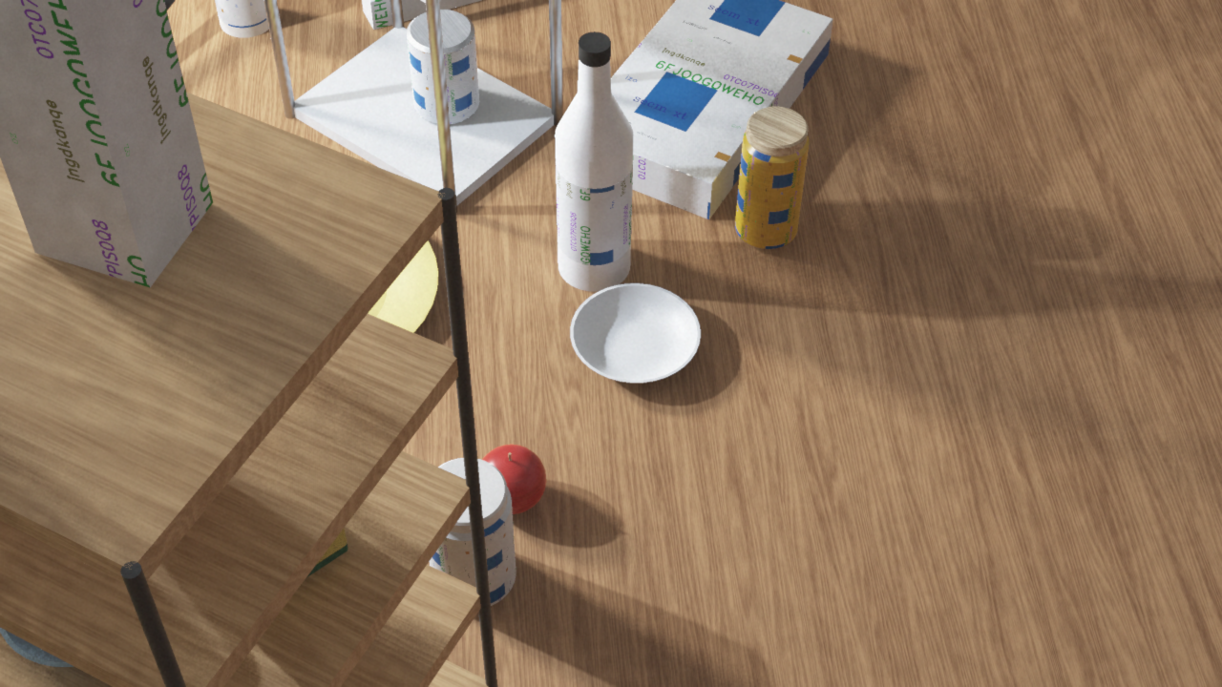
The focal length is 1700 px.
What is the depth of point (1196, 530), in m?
1.580
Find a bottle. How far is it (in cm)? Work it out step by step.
Position in the image: (594, 176)
Opposite edges: (556, 161), (632, 161)
Size in the image = 632 - 556 = 76 px
True size ≈ 7.4 cm
Depth = focal length · true size / size in the image = 1700 · 7.4 / 76 = 165.5 cm
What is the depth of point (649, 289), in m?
1.737
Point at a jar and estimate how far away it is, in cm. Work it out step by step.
Position in the image: (771, 177)
Opposite edges: (740, 174), (803, 180)
Size in the image = √((803 - 740)² + (180 - 174)²) = 63 px
True size ≈ 6.4 cm
Depth = focal length · true size / size in the image = 1700 · 6.4 / 63 = 172.7 cm
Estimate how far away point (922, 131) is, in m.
1.927
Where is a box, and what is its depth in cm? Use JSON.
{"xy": [711, 91], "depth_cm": 188.5}
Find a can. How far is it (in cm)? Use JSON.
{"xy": [455, 66], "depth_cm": 184.0}
